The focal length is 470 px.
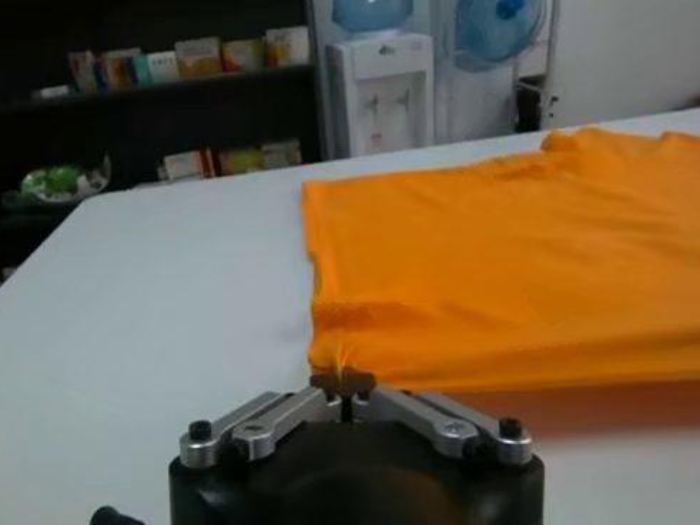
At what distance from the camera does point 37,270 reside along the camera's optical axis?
458 mm

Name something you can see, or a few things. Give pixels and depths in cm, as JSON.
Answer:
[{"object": "cloth", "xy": [542, 257], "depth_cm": 39.3}]

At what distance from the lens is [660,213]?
1.436ft

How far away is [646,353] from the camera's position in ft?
0.90

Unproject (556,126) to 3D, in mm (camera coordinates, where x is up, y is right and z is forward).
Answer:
(585, 886, 2076)

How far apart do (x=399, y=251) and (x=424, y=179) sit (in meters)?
0.17

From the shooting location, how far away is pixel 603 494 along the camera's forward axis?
0.21m

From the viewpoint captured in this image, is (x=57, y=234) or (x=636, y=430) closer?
(x=636, y=430)

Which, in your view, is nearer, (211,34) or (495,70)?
(211,34)

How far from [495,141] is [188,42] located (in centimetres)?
130.5

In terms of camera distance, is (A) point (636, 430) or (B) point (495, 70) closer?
(A) point (636, 430)

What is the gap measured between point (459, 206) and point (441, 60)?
1364 mm

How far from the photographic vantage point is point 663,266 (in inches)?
14.45

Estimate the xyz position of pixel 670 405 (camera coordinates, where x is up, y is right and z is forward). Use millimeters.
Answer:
(-74, 166, 253)

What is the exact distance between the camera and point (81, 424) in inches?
10.62

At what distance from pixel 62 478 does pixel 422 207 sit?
0.39m

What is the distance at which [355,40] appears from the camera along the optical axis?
4.913 ft

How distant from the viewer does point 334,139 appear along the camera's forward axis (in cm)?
171.1
